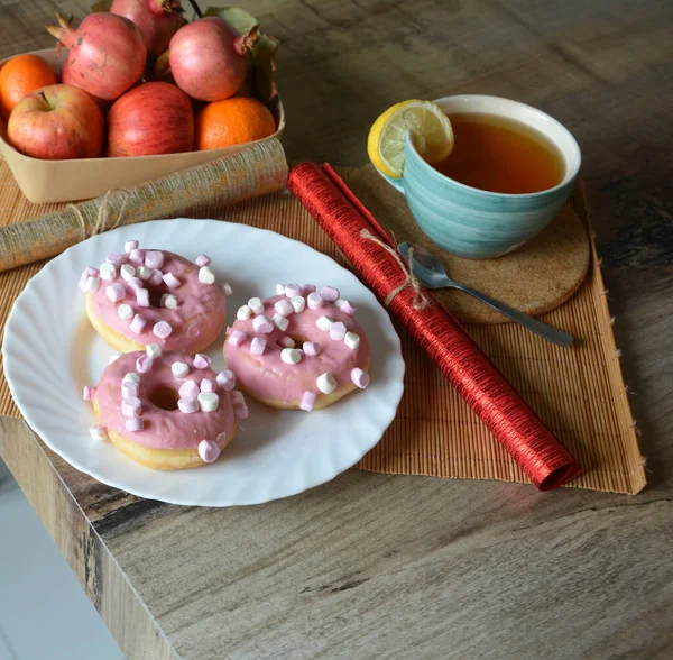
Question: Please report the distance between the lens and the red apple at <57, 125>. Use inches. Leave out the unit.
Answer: 31.1

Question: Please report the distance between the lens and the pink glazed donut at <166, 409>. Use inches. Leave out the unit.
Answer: 27.7

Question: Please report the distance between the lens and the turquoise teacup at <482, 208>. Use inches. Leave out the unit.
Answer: 29.8

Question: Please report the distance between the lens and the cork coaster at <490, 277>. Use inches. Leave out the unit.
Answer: 31.8

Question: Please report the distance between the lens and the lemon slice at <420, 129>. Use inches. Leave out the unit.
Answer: 31.0

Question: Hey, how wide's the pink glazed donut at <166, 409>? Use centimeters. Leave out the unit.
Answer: 9.0

